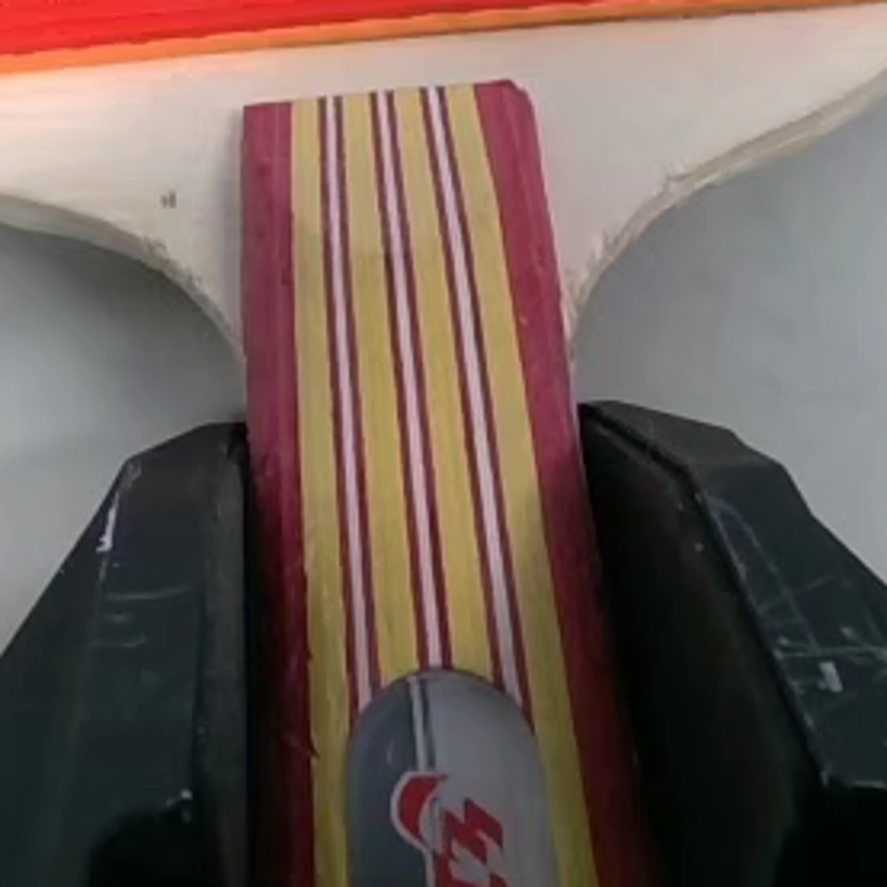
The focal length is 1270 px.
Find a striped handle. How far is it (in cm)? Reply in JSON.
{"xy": [462, 869], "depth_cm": 7.7}
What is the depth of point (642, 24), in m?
0.120
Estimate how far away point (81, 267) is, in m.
0.112
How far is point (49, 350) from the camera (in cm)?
10.9
